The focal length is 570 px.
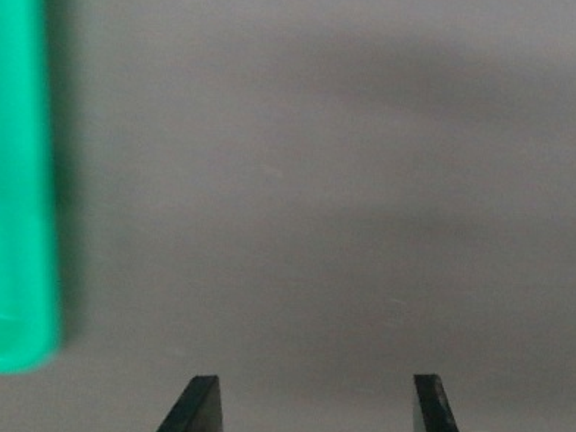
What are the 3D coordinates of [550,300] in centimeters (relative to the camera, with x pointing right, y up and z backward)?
(19.4, -6.3, -40.2)

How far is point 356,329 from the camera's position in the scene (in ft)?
1.365

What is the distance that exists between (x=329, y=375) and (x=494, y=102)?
0.773 feet

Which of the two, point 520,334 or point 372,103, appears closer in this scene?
point 372,103

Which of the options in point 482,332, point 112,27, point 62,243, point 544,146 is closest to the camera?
point 112,27

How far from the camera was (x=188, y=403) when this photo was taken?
0.474 feet

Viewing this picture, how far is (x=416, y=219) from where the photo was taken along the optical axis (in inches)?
14.69

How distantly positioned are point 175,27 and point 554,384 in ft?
1.266

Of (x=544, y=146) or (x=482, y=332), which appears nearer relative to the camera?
(x=544, y=146)

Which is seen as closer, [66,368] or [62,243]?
[62,243]

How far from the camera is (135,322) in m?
0.414

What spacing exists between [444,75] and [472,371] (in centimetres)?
23.6

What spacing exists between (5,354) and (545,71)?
0.388 metres

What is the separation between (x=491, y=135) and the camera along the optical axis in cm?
34.5

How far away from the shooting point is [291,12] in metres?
0.316

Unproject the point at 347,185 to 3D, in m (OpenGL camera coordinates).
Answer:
(0.038, 0.019, -0.363)

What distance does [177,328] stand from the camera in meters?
0.416

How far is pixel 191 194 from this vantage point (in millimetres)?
367

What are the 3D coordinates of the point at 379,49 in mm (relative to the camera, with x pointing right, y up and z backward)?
(53, 96, -323)

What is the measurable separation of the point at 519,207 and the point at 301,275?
0.154 meters

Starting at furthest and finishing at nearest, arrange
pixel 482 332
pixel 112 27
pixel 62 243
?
pixel 482 332 → pixel 62 243 → pixel 112 27

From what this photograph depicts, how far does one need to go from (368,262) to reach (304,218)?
2.18 inches

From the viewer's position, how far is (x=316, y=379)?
438mm
